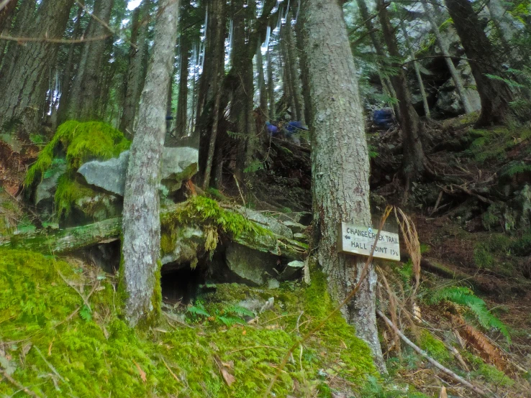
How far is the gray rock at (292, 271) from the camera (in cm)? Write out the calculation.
Opposite edges: (279, 274), (302, 274)
Physical span ≈ 29.6 cm
Span in pixels = 302 - 279 = 23 px
Focal length ≈ 380 px
Distance = focal length * physical span / span in pixels = 380 * 29.6 / 23 = 489.0 cm
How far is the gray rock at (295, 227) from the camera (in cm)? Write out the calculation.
Opposite edges: (282, 223), (304, 229)
Physical span ≈ 33.8 cm
Span in pixels = sqrt((304 - 282)^2 + (229 - 223)^2) = 23 px
Distance = focal length * physical span / span in pixels = 380 * 33.8 / 23 = 558.4 cm
